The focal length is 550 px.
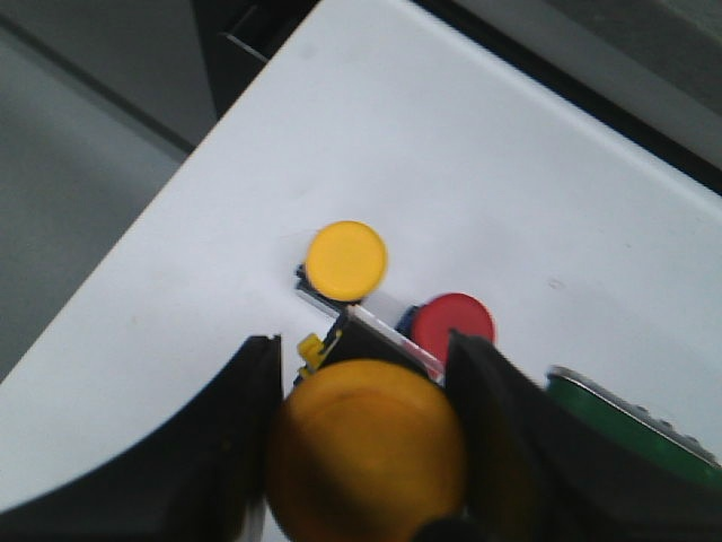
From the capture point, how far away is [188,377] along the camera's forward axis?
30.0 cm

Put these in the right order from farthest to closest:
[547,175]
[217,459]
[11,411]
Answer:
[547,175]
[11,411]
[217,459]

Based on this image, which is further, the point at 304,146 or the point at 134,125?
the point at 134,125

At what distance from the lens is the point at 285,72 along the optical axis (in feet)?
1.16

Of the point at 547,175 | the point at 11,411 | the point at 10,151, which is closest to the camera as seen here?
the point at 11,411

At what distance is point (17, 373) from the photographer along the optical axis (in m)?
0.29

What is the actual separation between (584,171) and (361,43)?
168 millimetres

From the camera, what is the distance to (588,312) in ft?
1.11

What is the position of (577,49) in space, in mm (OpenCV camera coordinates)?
(132, -121, 343)

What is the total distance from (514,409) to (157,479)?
54mm

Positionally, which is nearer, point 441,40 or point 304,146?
point 304,146

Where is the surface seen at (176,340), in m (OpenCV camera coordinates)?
(-0.101, 0.052, 0.304)

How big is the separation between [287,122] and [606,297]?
0.22m

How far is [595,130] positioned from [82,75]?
3.450 feet

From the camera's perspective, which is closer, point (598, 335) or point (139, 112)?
point (598, 335)

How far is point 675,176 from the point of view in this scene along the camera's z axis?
37.0cm

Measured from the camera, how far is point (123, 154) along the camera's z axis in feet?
3.53

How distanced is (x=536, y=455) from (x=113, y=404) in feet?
0.88

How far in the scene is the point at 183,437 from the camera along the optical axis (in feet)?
0.26

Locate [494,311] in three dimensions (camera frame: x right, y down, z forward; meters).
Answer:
(0.079, 0.039, 0.331)

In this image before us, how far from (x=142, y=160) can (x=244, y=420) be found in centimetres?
108.8

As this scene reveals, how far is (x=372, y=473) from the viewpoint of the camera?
0.323 ft

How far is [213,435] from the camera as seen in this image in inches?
3.15
